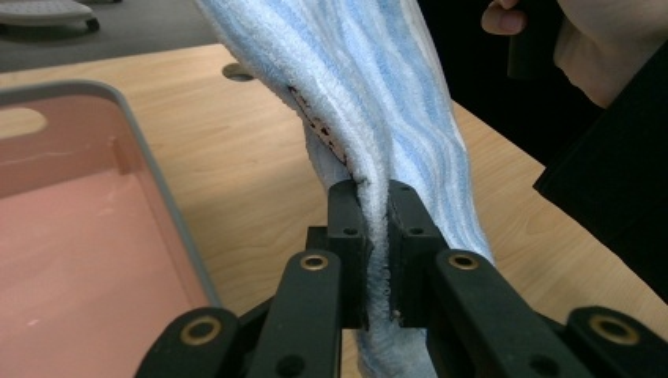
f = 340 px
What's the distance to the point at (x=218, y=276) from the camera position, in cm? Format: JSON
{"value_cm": 26.3}
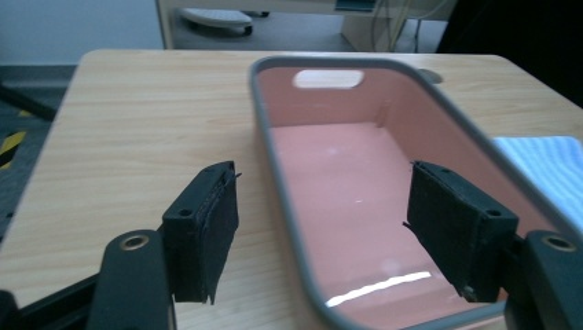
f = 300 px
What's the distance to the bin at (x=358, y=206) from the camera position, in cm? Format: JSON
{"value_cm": 30.0}
